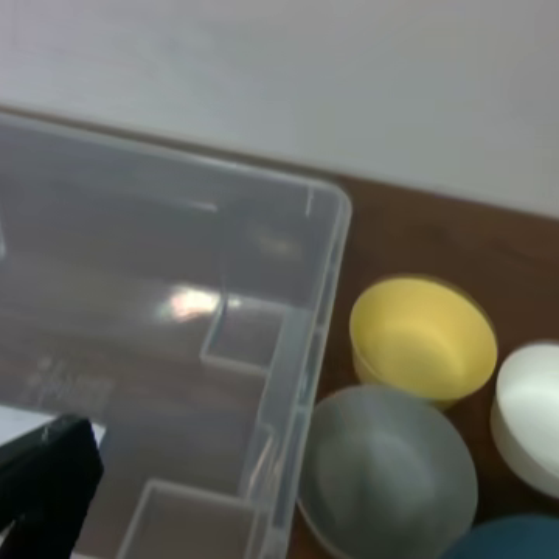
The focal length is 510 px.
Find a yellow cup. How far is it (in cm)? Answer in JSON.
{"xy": [420, 325], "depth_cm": 45.0}
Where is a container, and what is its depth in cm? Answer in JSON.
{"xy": [89, 274], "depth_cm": 43.3}
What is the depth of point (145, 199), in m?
0.374
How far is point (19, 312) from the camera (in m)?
0.398
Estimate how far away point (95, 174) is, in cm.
36.5
